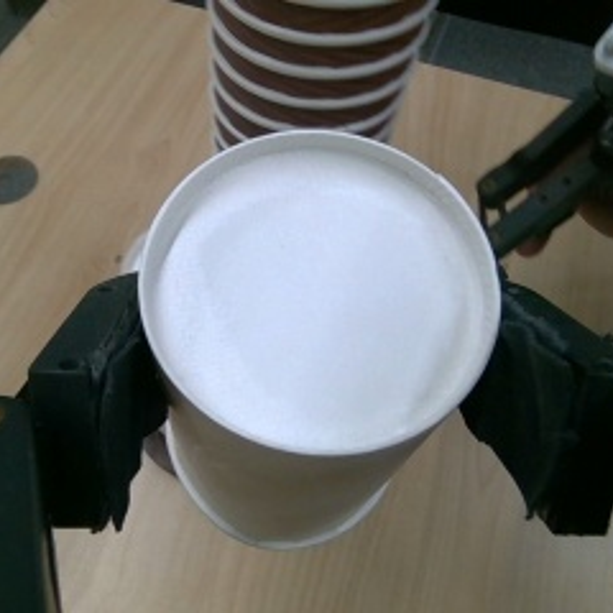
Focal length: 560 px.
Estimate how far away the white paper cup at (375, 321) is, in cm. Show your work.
Actual span ≈ 5.1 cm
Opposite edges: (161, 367), (496, 296)
Span in the image = √((496 - 161)² + (367 - 296)²) = 342 px
Distance = focal length · actual span / span in the image = 560 · 5.1 / 342 = 8.4 cm
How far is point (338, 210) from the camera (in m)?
0.09
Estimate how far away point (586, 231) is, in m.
0.41
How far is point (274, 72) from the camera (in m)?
0.21
